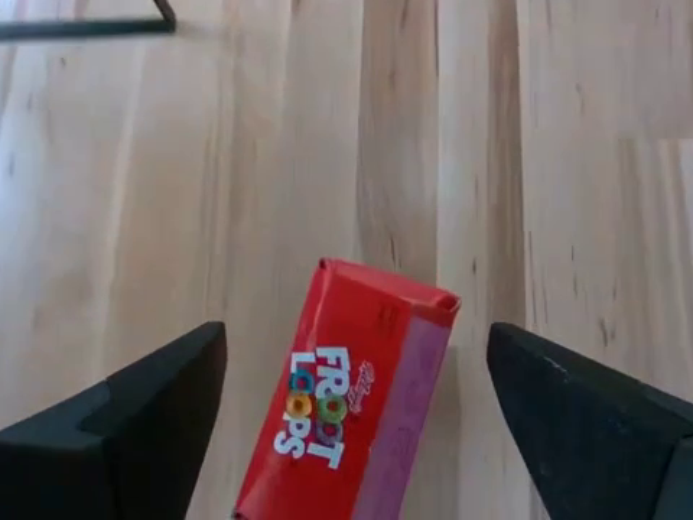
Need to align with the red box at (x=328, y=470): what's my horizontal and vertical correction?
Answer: left by 0.8 centimetres; down by 2.9 centimetres
